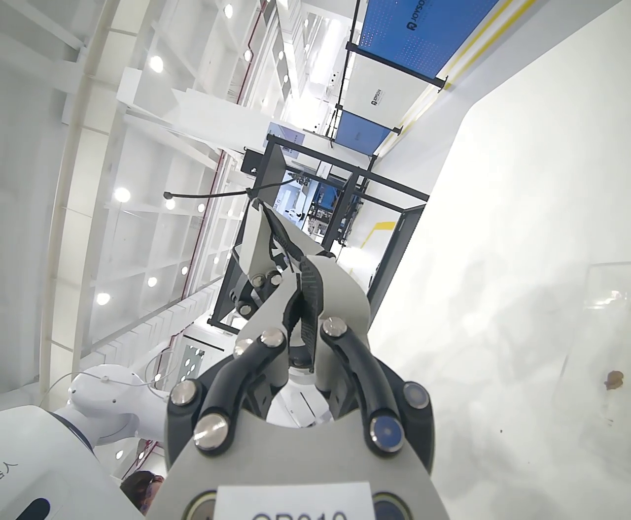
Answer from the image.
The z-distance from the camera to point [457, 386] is 26.4 centimeters.
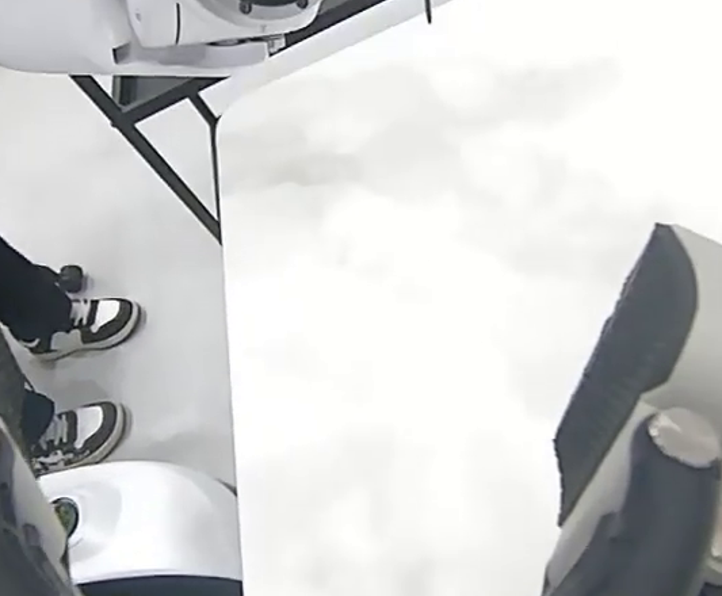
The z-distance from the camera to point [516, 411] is 32.0 centimeters.
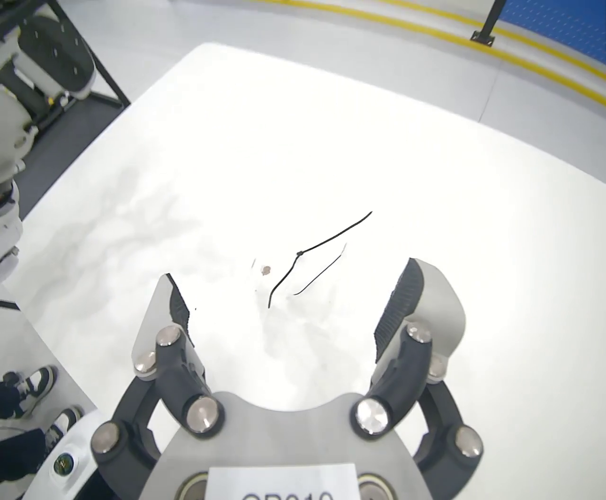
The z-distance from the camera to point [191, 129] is 37.1 centimeters.
